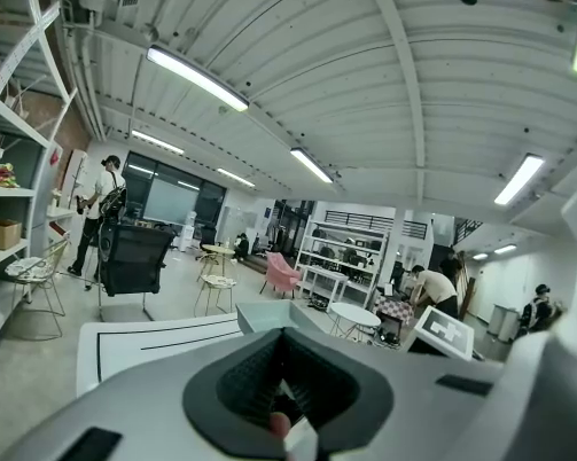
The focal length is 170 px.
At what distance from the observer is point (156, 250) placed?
1231mm

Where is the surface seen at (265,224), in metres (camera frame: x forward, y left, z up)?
(5.199, 0.690, 0.196)

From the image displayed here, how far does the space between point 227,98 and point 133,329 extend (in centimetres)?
220.0

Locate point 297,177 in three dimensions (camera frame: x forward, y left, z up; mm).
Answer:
(4454, -245, 1395)

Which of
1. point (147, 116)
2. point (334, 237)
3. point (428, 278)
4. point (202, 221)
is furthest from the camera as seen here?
point (202, 221)

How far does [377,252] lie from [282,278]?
2.013m

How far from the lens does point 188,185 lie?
4.562m

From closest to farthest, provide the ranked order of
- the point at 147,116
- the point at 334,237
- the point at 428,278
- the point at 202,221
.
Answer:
the point at 428,278, the point at 147,116, the point at 334,237, the point at 202,221

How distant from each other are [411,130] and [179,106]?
11.602ft

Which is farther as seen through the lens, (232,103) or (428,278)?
(428,278)

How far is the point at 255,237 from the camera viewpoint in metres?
5.174

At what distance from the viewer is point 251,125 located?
273.3 cm

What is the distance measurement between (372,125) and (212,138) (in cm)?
309.0

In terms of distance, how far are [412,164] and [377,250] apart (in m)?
1.834

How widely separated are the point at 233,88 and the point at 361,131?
1825 millimetres

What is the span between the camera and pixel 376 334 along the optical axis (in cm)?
232.0

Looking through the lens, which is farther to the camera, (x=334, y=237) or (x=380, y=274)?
(x=334, y=237)

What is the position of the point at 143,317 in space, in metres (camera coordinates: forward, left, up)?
(1.355, 1.532, -0.901)

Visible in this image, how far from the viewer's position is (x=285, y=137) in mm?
2691

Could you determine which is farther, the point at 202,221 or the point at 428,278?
the point at 202,221

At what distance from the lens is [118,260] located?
979 millimetres

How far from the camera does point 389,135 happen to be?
6.888ft

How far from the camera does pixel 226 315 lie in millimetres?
609
